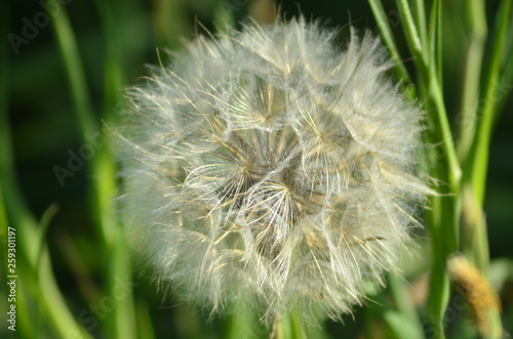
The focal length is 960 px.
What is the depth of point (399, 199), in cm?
22.8
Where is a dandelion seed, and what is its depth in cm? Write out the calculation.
Pixel: (273, 169)
Edges: (122, 197), (418, 144)
Apparent size = sqrt((418 - 122)^2 + (197 - 144)^2) = 301 px
Actual size: about 7.0 cm
Distance from the camera = focal length * actual size / apparent size = 960 * 7.0 / 301 = 22.3 cm
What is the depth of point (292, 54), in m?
0.23
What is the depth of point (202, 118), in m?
0.23
